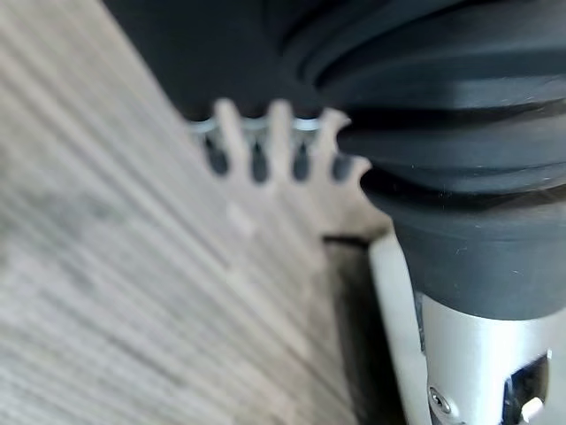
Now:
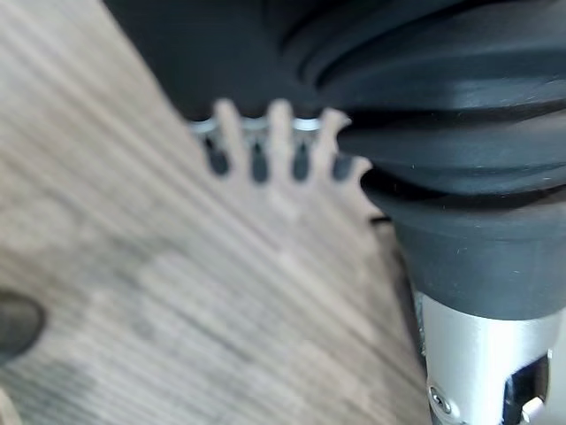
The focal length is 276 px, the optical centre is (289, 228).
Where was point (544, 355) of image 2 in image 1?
on the gripper
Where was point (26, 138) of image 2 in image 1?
out of view
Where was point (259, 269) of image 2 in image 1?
[206, 289]
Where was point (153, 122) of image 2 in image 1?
[105, 118]
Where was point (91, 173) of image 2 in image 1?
[20, 175]
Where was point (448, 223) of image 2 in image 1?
on the gripper
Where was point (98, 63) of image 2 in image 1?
[45, 39]
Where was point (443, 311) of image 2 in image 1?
on the gripper
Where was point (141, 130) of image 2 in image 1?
[89, 126]
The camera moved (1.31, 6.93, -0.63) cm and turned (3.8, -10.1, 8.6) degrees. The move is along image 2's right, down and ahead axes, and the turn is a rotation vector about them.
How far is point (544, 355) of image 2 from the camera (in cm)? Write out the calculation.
Same point in image 1: it moves with the camera, so can't triangulate
Estimated depth ~ 9.5 cm
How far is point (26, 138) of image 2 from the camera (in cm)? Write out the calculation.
Same point in image 1: out of view, so can't triangulate
Estimated depth ~ 30.4 cm
